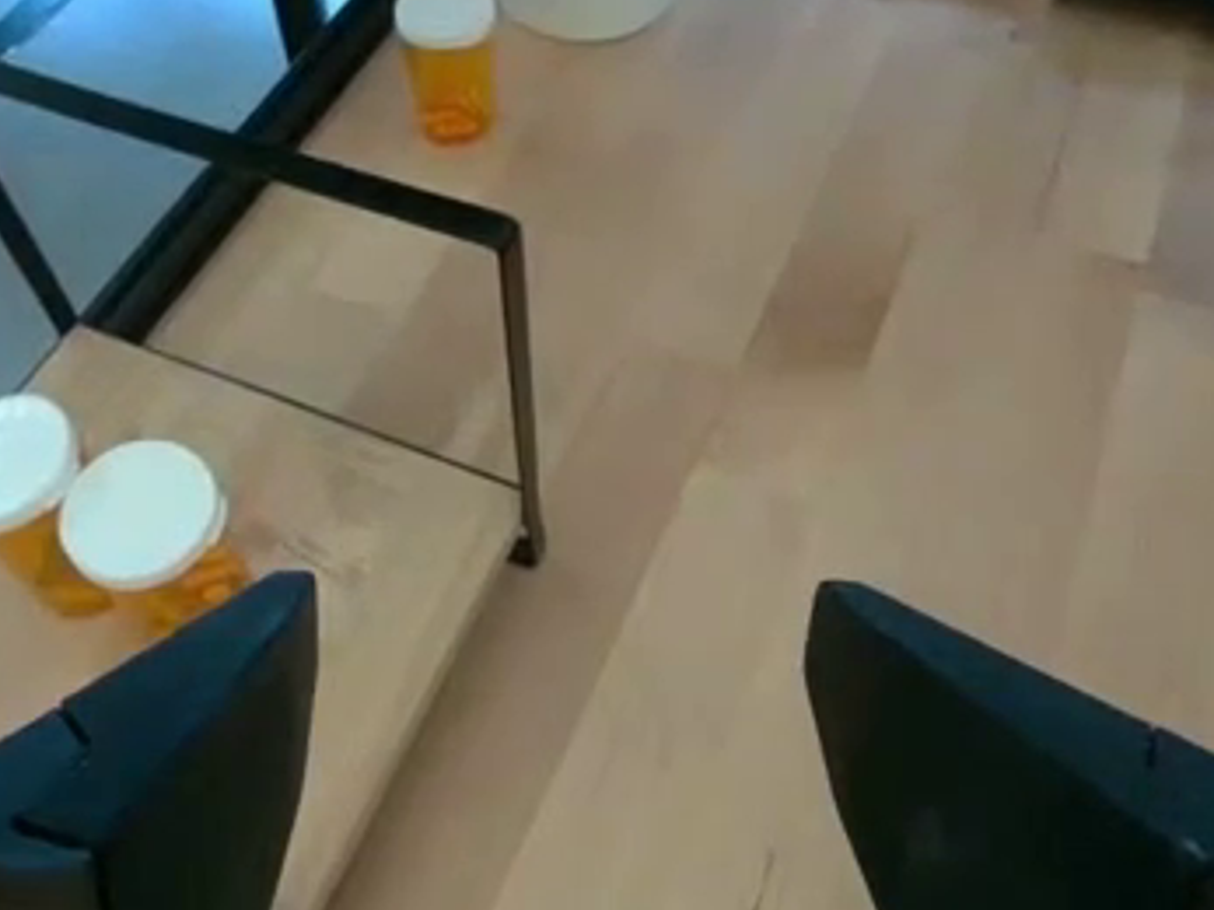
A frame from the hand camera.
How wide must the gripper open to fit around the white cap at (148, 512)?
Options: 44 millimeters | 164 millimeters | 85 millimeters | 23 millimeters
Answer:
44 millimeters
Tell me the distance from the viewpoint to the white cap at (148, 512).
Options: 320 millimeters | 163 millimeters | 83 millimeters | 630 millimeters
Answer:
320 millimeters
